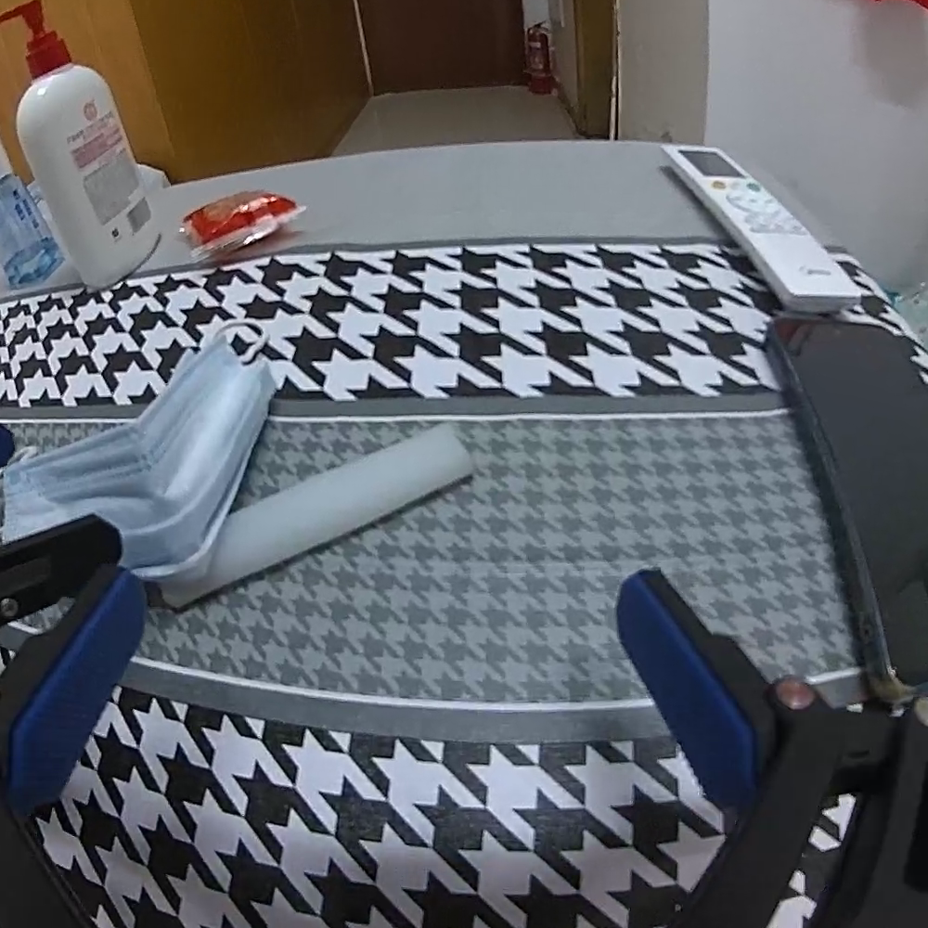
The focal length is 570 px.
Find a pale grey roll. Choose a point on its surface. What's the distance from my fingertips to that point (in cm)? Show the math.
Where the fingertips would meet: pixel (384, 565), depth ≈ 12.9 cm
Pale grey roll: pixel (351, 501), depth ≈ 17.6 cm
Forward = object depth − fingertip depth = 17.6 − 12.9 = 4.7 cm
Right of the fingertips ≈ -1.0 cm
Down from the fingertips ≈ -0.7 cm
Total distance = √(forward² + right² + down²) = √(4.7² + (-1.0)² + (-0.7)²) = 4.9 cm
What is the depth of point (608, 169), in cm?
34.6
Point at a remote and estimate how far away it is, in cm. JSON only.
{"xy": [760, 222], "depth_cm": 24.2}
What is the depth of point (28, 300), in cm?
35.9
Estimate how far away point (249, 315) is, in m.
0.280
